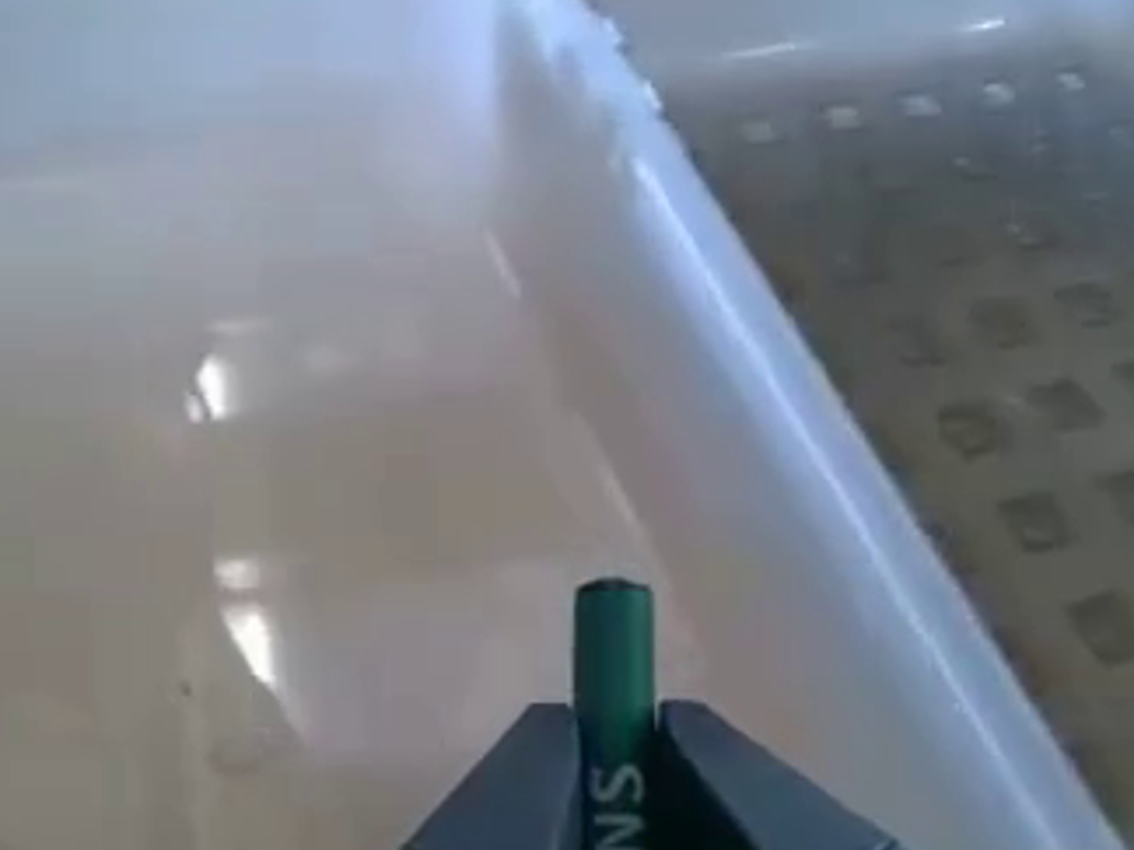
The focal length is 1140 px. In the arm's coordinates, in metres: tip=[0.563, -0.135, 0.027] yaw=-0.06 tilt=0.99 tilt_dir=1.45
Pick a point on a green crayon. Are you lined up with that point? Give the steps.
Green crayon: at (614, 837)
Going straight down, the gripper lands at: (608, 746)
Offset right in the image ≈ -0.002 m
Offset up in the image ≈ -0.013 m
Image right, in the arm's axes = (cos(yaw), sin(yaw)) = (cos(-0.06), sin(-0.06)) = (0.998, -0.060)
Image up, in the arm's axes = (-sin(yaw), cos(yaw)) = (0.060, 0.998)
Move = offset right × image right + offset up × image up = -0.002 × (0.998, -0.060) + (-0.013) × (0.060, 0.998) = (-0.003, -0.013) m
New position = tip + move = (0.563, -0.135) + (-0.003, -0.013) = (0.560, -0.148) m
Length of the move = √((-0.003)² + (-0.013)²) = 0.013 m
Lined up (within 0.02 m)? 0.013 < 0.02, so yes
